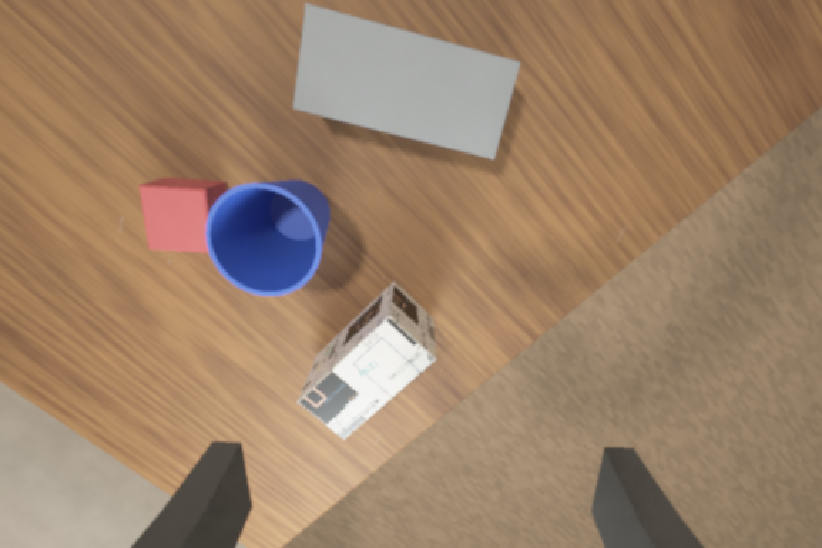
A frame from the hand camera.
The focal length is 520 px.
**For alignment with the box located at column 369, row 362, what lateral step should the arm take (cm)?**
Left 4.4 centimetres.

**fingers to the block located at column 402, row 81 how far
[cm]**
27.2 centimetres.

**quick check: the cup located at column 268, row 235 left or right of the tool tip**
Left.

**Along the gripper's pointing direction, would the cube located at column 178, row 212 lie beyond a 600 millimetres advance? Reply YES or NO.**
NO.

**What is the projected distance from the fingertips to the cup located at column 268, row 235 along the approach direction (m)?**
0.305 metres.

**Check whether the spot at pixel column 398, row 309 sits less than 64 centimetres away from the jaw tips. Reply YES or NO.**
YES.

